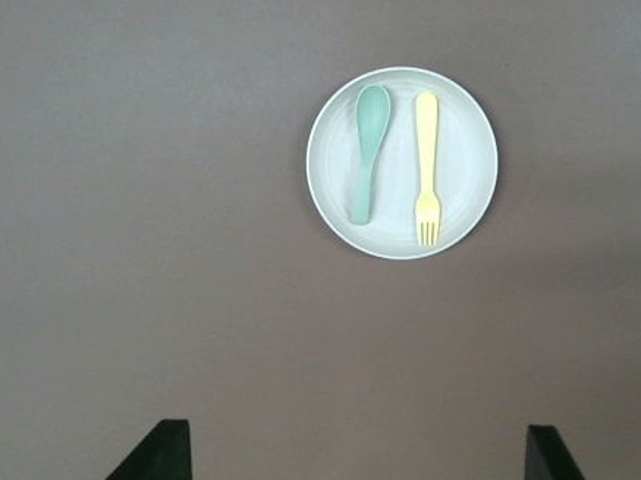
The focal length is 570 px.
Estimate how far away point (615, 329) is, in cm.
64.1
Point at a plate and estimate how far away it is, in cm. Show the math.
Location: (467, 148)
Edge pixels: (401, 68), (401, 259)
Apparent size = 259 - 68 = 191 px
Actual size ≈ 20.1 cm
Distance = focal length · actual size / apparent size = 570 · 20.1 / 191 = 60.0 cm
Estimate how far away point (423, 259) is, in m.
0.63
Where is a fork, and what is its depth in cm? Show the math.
Location: (427, 103)
Edge pixels: (427, 91), (427, 244)
Apparent size = 244 - 91 = 153 px
Actual size ≈ 16.1 cm
Distance = focal length · actual size / apparent size = 570 · 16.1 / 153 = 60.0 cm
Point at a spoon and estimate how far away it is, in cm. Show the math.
Location: (371, 110)
Edge pixels: (367, 222), (374, 85)
Apparent size = √((374 - 367)² + (222 - 85)²) = 137 px
Actual size ≈ 14.5 cm
Distance = focal length · actual size / apparent size = 570 · 14.5 / 137 = 60.3 cm
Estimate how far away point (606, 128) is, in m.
0.60
